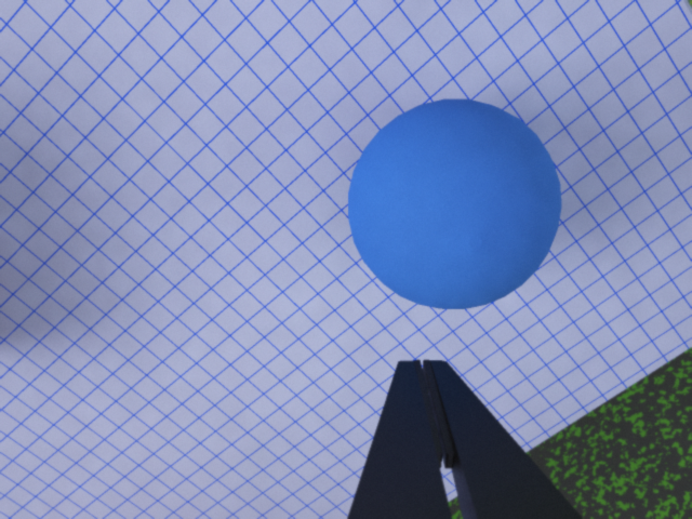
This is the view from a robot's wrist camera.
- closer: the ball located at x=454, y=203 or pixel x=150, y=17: the ball located at x=454, y=203
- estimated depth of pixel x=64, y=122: 20 cm
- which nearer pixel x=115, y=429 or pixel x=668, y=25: pixel x=668, y=25
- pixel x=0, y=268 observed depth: 22 cm
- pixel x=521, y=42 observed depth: 20 cm
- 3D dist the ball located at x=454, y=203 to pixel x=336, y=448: 16 cm
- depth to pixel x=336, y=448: 26 cm
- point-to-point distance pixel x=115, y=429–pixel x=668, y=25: 29 cm
